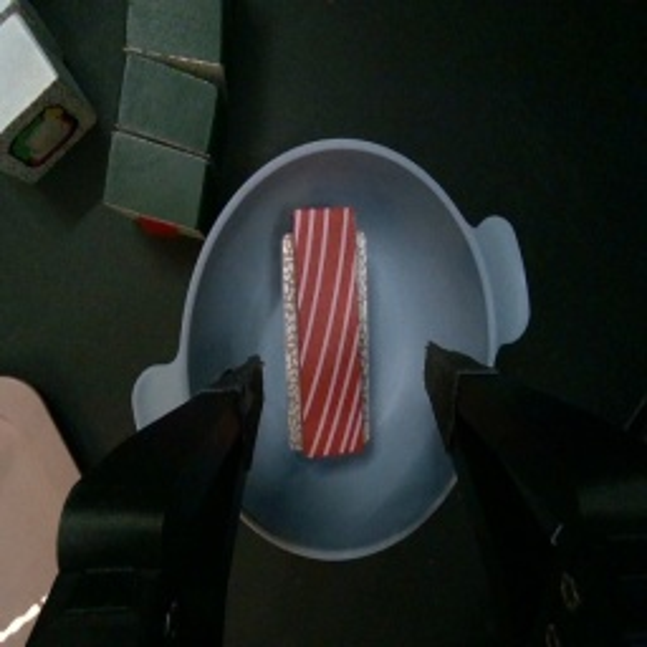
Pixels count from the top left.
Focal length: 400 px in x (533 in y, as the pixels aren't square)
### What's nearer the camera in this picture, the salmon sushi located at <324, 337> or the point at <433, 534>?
salmon sushi located at <324, 337>

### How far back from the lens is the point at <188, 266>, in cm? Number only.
18.7

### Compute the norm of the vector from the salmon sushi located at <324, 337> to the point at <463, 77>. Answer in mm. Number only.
127

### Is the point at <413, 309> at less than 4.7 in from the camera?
No.

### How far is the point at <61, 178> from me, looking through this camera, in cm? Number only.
17.7

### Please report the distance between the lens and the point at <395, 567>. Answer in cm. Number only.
20.7

